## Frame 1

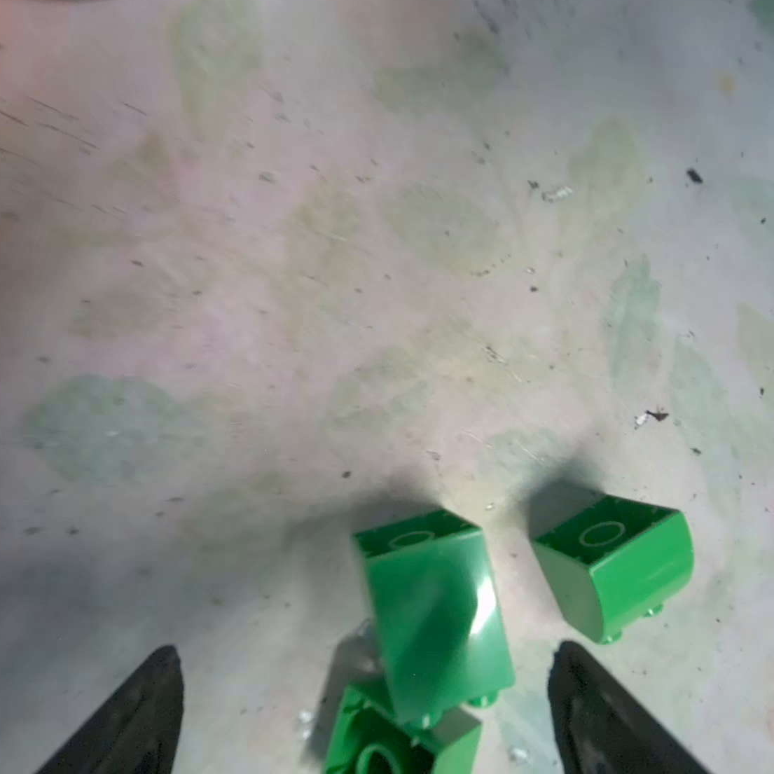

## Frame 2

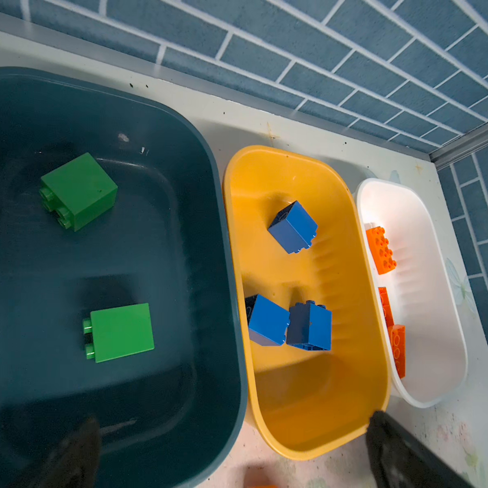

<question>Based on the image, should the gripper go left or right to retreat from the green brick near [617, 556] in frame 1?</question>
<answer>Left.</answer>
